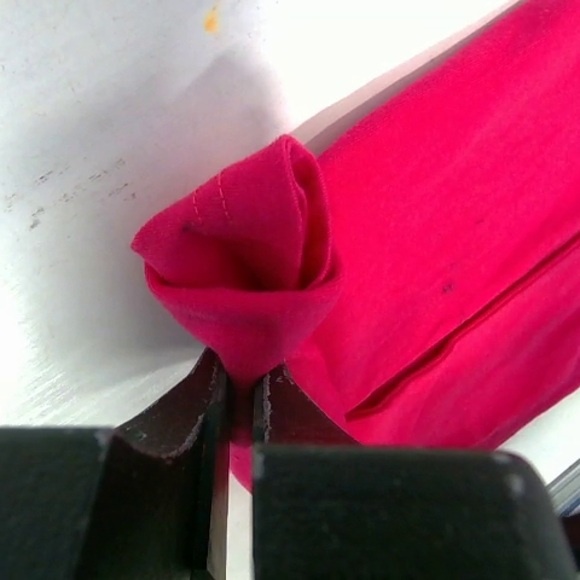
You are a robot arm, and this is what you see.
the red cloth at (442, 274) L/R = right
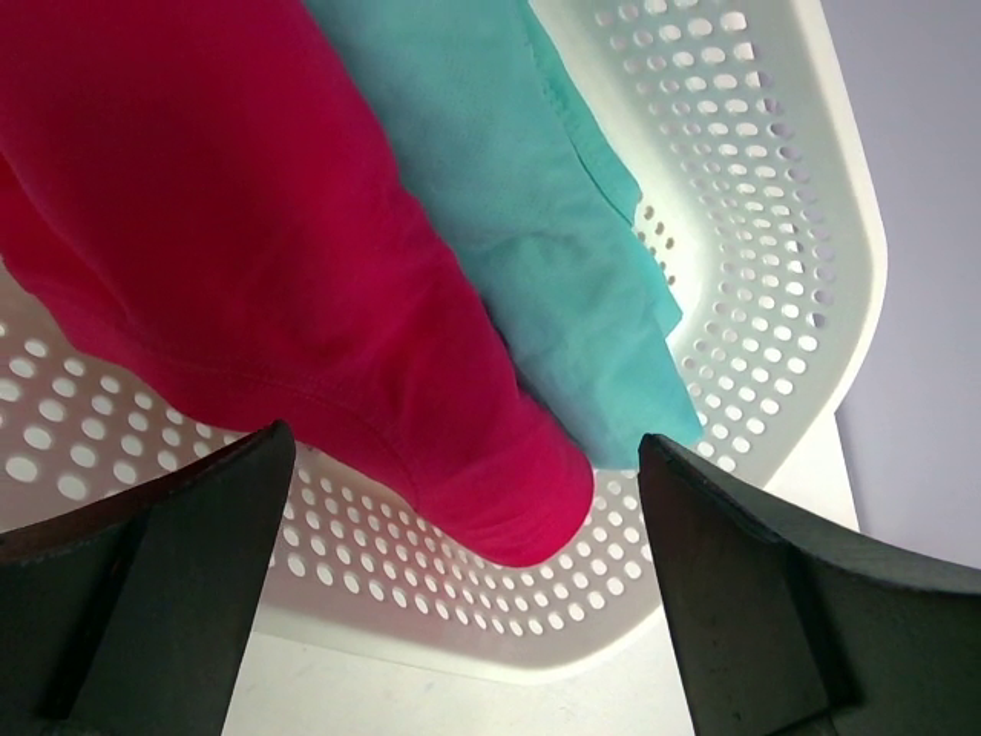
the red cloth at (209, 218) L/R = left
